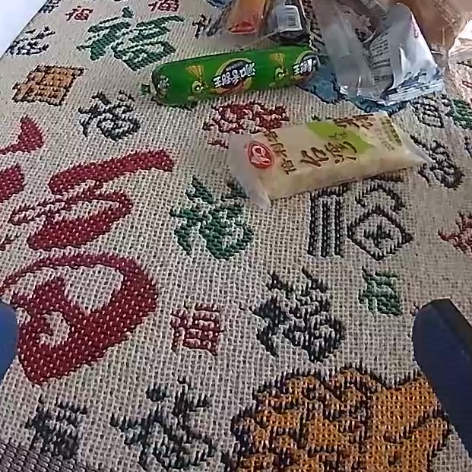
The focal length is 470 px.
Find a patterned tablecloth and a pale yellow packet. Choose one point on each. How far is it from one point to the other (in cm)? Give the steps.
Patterned tablecloth: at (176, 254), depth ≈ 18.5 cm
Pale yellow packet: at (324, 153), depth ≈ 20.7 cm
Difference across the image ≈ 7.7 cm
Depth difference = 20.7 - 18.5 = 2.2 cm
Total distance = √(difference across the image² + depth difference²) = √(7.7² + 2.2²) = 8.0 cm
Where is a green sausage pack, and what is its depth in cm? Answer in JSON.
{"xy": [235, 77], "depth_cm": 23.9}
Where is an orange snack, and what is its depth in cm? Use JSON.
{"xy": [254, 1], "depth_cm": 29.0}
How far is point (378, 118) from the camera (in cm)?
22.9
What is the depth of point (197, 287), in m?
0.175
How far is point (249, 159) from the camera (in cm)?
20.4
